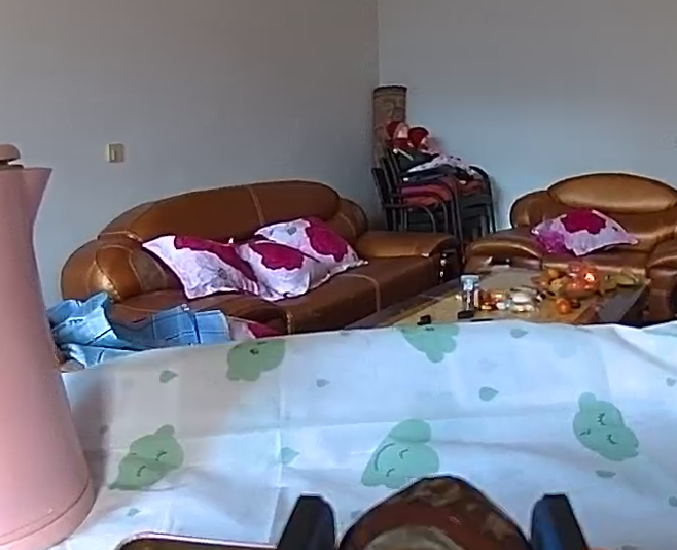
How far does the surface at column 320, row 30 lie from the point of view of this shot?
around 4.15 m
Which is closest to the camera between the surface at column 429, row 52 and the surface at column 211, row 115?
the surface at column 211, row 115
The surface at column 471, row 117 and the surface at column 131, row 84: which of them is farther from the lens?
the surface at column 471, row 117
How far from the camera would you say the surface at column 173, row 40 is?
around 3.11 m
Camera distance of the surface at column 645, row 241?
around 3.28 m
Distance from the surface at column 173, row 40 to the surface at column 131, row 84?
around 0.38 m
